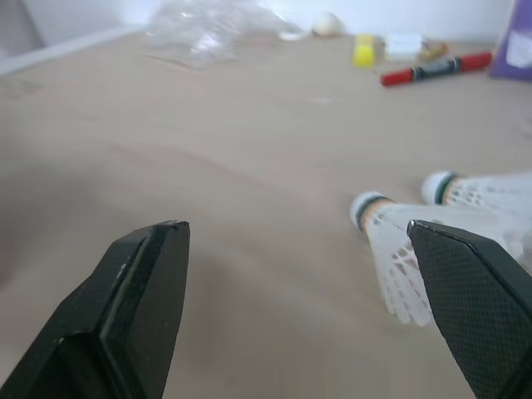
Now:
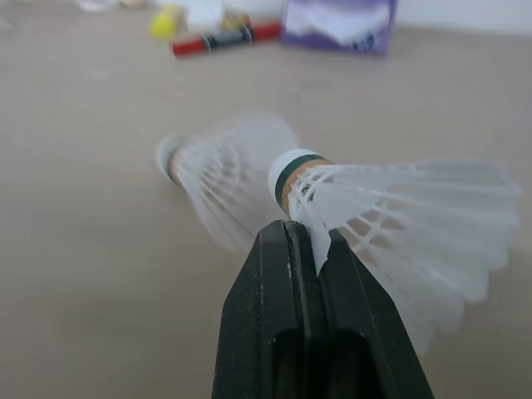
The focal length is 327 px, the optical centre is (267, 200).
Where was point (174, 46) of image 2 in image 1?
[383, 77]
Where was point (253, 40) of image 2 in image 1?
[461, 70]
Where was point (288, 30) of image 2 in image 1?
[508, 64]
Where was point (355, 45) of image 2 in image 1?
out of view
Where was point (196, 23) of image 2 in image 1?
[395, 54]
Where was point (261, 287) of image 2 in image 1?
on the gripper
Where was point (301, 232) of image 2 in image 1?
on the gripper
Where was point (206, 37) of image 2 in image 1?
[415, 69]
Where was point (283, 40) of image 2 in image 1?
[495, 71]
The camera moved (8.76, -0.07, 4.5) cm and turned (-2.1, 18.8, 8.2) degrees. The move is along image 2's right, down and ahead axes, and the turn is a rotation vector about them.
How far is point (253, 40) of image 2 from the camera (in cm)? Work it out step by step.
Match in image 1: (461, 70)
Lens distortion: small
Corrected for the turn = (461, 70) rotated by (2.1, -18.8, -8.2) degrees = (320, 55)
Disparity in x = 320 - 253 = 67 px
Pixels from centre = 320 - 267 = 53 px
Depth = (focal length * move right - pixels from centre * move ahead) / disparity = (327 * 8.76 - 53 * 4.5) / 67 = (2864.52 - 238.5) / 67 = 2626.02 / 67 = 39.2 cm
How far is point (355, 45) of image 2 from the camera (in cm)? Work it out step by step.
Match in image 1: out of view, so can't triangulate
Estimated depth ≈ 34.9 cm
